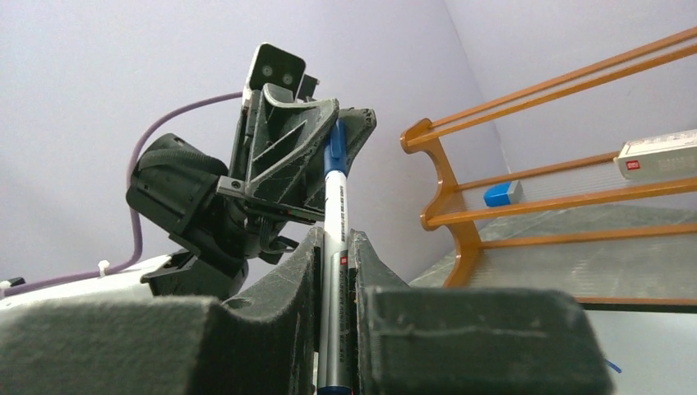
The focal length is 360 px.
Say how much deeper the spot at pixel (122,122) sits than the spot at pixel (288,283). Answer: About 0.479 m.
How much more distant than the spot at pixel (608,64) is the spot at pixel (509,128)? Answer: About 0.444 m.
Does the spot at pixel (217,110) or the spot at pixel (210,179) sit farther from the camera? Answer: The spot at pixel (217,110).
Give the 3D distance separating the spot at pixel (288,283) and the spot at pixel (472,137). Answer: About 0.844 m.
